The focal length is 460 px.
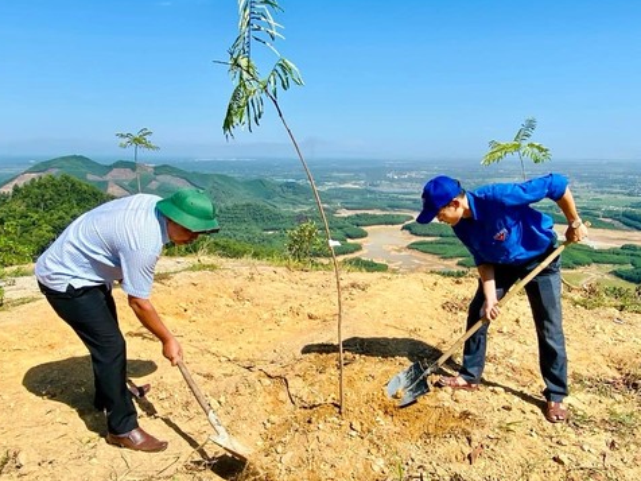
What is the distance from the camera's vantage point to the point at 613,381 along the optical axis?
376 cm

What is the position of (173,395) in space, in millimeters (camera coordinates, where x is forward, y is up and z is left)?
(3792, -1254, 1180)

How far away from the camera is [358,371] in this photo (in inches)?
155

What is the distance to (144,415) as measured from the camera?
11.7 feet

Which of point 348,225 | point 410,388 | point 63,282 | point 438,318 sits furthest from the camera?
point 348,225

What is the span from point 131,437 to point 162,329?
0.91m

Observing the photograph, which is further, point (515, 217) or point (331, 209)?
point (331, 209)

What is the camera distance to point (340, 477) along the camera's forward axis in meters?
2.79

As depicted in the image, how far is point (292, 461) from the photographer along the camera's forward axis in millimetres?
2946

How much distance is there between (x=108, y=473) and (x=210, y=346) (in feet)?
6.26

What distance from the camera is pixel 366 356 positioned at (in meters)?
4.25

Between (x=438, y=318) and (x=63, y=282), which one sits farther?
(x=438, y=318)

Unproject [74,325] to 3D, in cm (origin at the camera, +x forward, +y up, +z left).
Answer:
(296, -53, 150)

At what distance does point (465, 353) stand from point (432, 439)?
84 centimetres

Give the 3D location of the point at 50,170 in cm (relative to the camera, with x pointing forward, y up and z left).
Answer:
(7365, 1041, 4051)

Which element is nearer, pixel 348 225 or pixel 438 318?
pixel 438 318

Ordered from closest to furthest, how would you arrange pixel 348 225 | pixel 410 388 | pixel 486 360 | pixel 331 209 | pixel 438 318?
pixel 410 388 → pixel 486 360 → pixel 438 318 → pixel 348 225 → pixel 331 209

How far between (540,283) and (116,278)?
9.27ft

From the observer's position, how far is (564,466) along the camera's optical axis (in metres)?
2.68

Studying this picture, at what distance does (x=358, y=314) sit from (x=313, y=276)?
1977 mm

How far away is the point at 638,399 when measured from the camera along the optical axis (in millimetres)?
3444

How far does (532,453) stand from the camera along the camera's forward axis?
2.81 metres

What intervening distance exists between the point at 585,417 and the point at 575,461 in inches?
23.6
